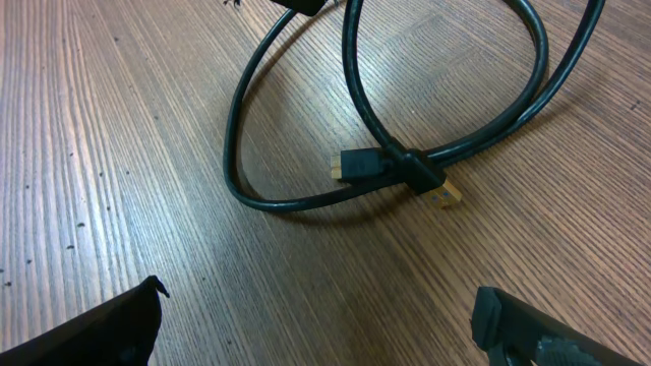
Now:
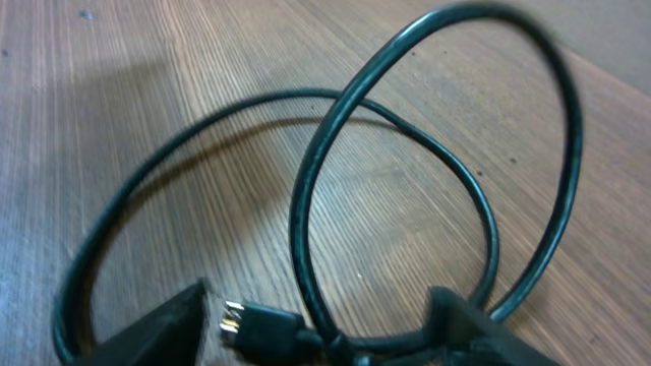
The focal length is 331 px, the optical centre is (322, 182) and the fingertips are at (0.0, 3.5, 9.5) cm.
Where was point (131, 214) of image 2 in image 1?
[244, 118]
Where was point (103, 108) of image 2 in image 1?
[193, 53]
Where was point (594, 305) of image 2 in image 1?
[642, 75]
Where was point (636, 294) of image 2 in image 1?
out of view
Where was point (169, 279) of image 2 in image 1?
[282, 149]
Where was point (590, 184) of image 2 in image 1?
out of view
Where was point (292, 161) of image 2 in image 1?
[338, 39]
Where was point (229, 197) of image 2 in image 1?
[302, 85]
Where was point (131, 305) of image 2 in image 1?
[265, 169]
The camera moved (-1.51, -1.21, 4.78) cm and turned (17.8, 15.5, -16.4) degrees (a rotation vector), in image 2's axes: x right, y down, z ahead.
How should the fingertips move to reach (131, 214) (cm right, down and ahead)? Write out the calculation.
Same point in image 1: (244, 118)
Lens distortion: small
With the camera's turn undone = (244, 118) rotated by (-17.8, -15.5, 16.4) degrees = (153, 185)
Shift in y = 185 − 214 = -29 px
Pixels from centre = 185 − 182 = 3 px
Depth = (focal length × move down − pixels from centre × move ahead) ÷ shift = (331 × (-1.21) − 3 × 4.78) ÷ (-29) = (-400.51 − 14.34) ÷ (-29) = -414.85 ÷ (-29) = 14.3 cm
Right of the camera = (x − centre x) × depth ÷ focal length = (131 − 322) × 14.3 ÷ 331 = -8.3 cm
Down from the camera = (y − centre y) × depth ÷ focal length = (214 − 182) × 14.3 ÷ 331 = 1.4 cm
From the fingertips = (right, down, depth) − fingertips = (-8.3, 1.4, 14.3) − (0.0, 3.5, 9.5) = (-8.3, -2.1, 4.8) cm
Between the fingers? no
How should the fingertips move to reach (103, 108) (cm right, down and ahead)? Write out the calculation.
Same point in image 1: (193, 53)
Lens distortion: small, but the shift is too small to rely on once the turn is undone
Estimated depth ≈ 18.0 cm
Right of the camera = (x − centre x) × depth ÷ focal length = (103 − 322) × 18.0 ÷ 331 = -11.9 cm
Down from the camera = (y − centre y) × depth ÷ focal length = (108 − 182) × 18.0 ÷ 331 = -4.0 cm
From the fingertips = (right, down, depth) − fingertips = (-11.9, -4.0, 18.0) − (0.0, 3.5, 9.5) = (-11.9, -7.5, 8.5) cm
Between the fingers? no
